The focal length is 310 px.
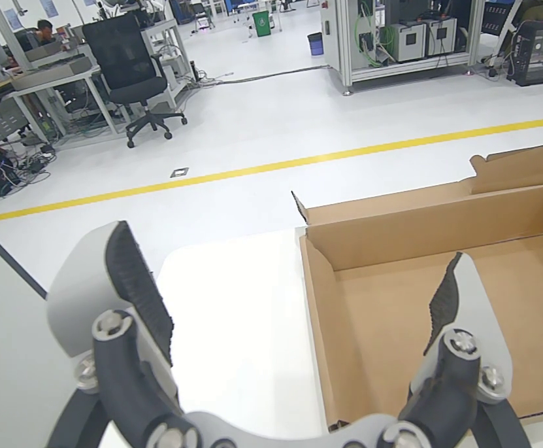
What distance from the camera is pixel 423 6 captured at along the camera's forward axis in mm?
3089

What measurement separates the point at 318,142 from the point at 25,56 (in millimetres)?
3609

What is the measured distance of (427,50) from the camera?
291.3cm

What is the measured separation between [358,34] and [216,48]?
339.4 cm

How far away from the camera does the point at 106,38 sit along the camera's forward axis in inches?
113.95

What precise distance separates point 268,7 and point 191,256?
7.139m

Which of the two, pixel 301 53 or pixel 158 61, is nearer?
pixel 158 61

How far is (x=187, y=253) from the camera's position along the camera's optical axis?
498 mm

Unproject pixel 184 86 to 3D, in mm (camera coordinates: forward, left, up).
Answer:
(3978, 1079, 1713)

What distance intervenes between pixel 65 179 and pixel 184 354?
314.7 centimetres

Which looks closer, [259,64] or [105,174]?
[105,174]

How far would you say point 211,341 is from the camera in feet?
1.198

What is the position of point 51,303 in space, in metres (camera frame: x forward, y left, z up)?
(0.088, 0.062, -0.022)

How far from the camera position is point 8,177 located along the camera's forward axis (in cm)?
299.2

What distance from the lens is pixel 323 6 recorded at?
3.053m

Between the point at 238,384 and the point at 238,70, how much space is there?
15.443 ft

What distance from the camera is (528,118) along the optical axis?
6.809ft

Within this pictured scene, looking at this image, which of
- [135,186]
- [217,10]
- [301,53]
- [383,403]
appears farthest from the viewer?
[217,10]

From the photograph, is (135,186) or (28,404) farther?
(135,186)

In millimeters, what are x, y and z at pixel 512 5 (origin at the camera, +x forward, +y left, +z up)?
(2543, -2108, 1927)

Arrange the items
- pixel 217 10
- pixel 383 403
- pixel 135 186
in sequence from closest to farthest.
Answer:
pixel 383 403
pixel 135 186
pixel 217 10

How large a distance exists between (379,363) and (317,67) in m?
4.157

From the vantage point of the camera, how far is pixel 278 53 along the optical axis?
4.631m
